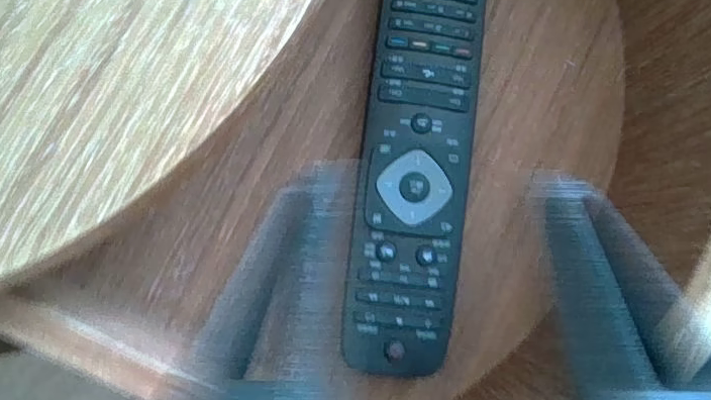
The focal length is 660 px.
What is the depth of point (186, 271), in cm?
30.0
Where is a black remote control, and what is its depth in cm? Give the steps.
Pixel: (417, 141)
Opposite edges: (364, 142), (470, 155)
Apparent span = √((470 - 364)² + (155 - 142)²) = 107 px
Real span ≈ 4.9 cm
Depth = focal length · real span / apparent span = 660 · 4.9 / 107 = 30.2 cm
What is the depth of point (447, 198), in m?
0.300
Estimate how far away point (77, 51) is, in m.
0.200
